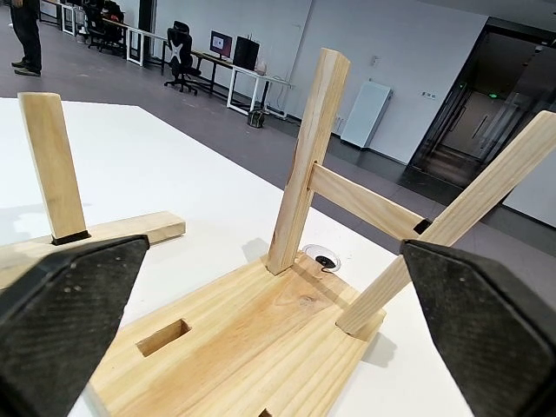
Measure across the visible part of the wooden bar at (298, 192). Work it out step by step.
True size ≈ 21.1 cm
Opposite edges: (276, 273), (337, 52)
Size in the image = √((337 - 276)² + (273 - 52)²) = 229 px
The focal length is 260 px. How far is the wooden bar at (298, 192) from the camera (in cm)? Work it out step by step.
Depth = focal length · true size / size in the image = 260 · 21.1 / 229 = 24.0 cm
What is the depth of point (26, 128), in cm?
19.1
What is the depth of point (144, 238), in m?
0.091
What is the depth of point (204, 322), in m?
0.209
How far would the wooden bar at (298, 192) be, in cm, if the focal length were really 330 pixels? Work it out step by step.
Depth = focal length · true size / size in the image = 330 · 21.1 / 229 = 30.4 cm
